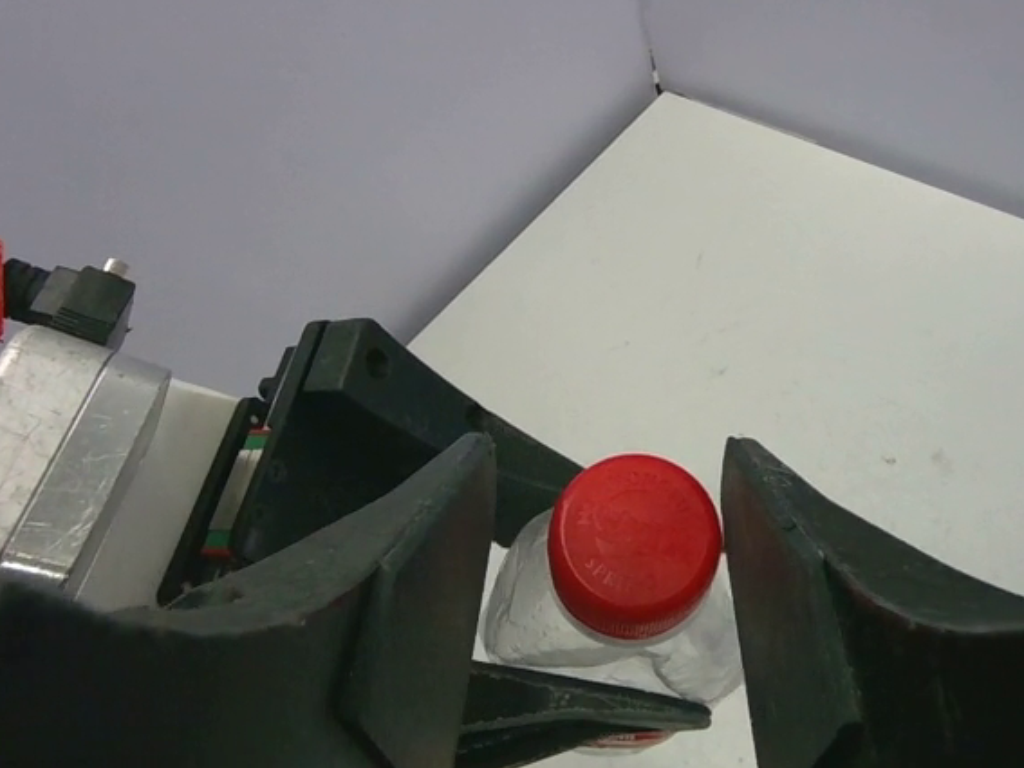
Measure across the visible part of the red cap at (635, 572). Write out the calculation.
True size ≈ 3.2 cm
Edges: (635, 454), (635, 638)
Size in pixels = 638 − 454 = 184 px
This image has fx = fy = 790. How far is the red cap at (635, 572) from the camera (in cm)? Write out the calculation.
Depth = focal length × true size / size in pixels = 790 × 3.2 / 184 = 13.7 cm
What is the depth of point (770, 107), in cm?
84.2
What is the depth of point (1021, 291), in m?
0.676
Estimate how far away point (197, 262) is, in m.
0.604
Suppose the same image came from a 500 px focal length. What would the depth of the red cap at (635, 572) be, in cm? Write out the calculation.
Depth = focal length × true size / size in pixels = 500 × 3.2 / 184 = 8.7 cm
